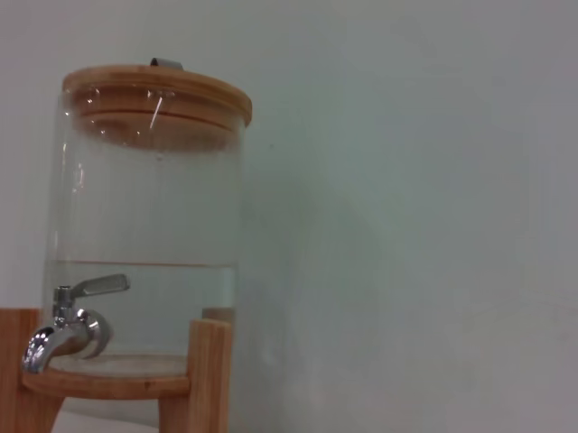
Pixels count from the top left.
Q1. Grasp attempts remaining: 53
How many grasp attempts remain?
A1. 53 grasp attempts

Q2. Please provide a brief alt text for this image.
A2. Clear drink dispenser on a wooden stand

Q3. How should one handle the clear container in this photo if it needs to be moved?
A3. It should be held steadily around its body with a firm but gentle grip and kept upright, so that it neither breaks nor spills.

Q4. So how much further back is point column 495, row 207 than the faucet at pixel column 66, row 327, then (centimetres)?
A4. 13.5 cm

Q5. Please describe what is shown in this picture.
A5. The picture shows a clear beverage dispenser with a wooden lid and a metal tap, partly filled with clear liquid and resting on a wooden stand in front of a plain, pale wall.

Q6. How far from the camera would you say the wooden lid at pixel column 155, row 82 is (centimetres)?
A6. 39.5 cm

